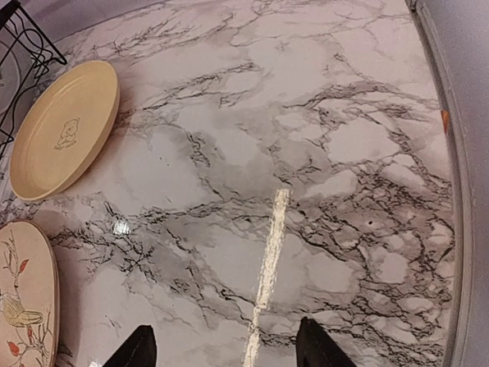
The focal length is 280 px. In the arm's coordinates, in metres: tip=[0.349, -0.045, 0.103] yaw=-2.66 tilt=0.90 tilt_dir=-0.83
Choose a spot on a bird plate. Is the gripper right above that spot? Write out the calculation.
Bird plate: at (15, 297)
Spot straight below the gripper: (267, 322)
Gap right in the image ≈ -0.276 m
Gap up in the image ≈ 0.001 m
Image right, in the arm's axes = (cos(yaw), sin(yaw)) = (cos(-2.66), sin(-2.66)) = (-0.886, -0.463)
Image up, in the arm's axes = (-sin(yaw), cos(yaw)) = (0.463, -0.886)
Move = gap right · image right + gap up · image up = -0.276 · (-0.886, -0.463) + 0.001 · (0.463, -0.886) = (0.245, 0.127) m
New position = tip + move = (0.349, -0.045) + (0.245, 0.127) = (0.594, 0.082) m
Length of the move = √(0.245² + 0.127²) = 0.276 m
Lined up (within 0.02 m)? 0.276 ≥ 0.02, so no
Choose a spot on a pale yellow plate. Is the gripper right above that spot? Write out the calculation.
Pale yellow plate: at (66, 126)
Spot straight below the gripper: (267, 322)
Gap right in the image ≈ -0.240 m
Gap up in the image ≈ 0.219 m
Image right, in the arm's axes = (cos(yaw), sin(yaw)) = (cos(-2.66), sin(-2.66)) = (-0.886, -0.463)
Image up, in the arm's axes = (-sin(yaw), cos(yaw)) = (0.463, -0.886)
Move = gap right · image right + gap up · image up = -0.240 · (-0.886, -0.463) + 0.219 · (0.463, -0.886) = (0.314, -0.083) m
New position = tip + move = (0.349, -0.045) + (0.314, -0.083) = (0.663, -0.128) m
Length of the move = √(0.314² + (-0.083)²) = 0.325 m
Lined up (within 0.02 m)? 0.325 ≥ 0.02, so no
